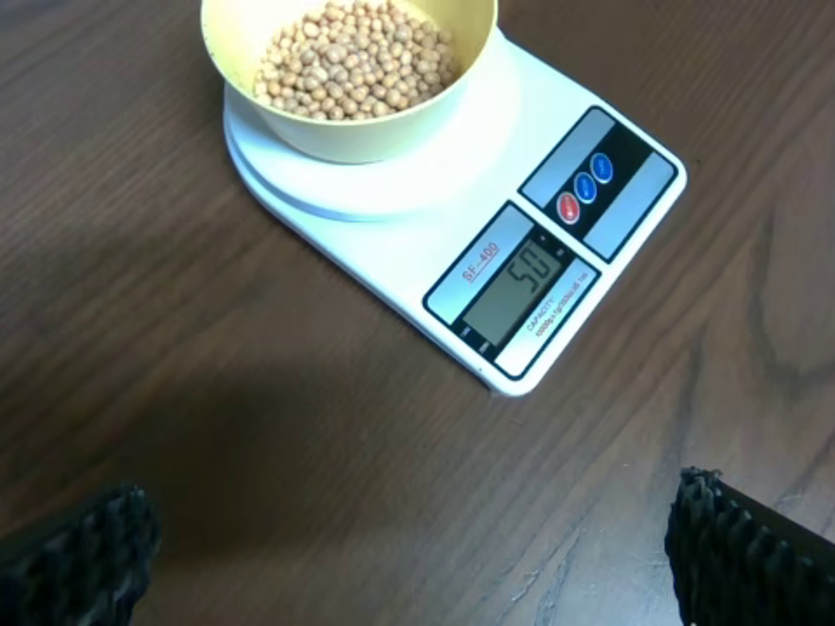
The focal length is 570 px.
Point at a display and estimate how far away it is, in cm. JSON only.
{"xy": [534, 268], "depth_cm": 25.7}
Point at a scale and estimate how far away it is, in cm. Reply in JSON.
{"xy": [487, 228], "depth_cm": 26.0}
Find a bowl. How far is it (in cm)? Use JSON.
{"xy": [340, 148], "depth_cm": 23.0}
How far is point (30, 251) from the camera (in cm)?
27.7
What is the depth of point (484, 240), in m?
0.26
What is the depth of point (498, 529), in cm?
23.5
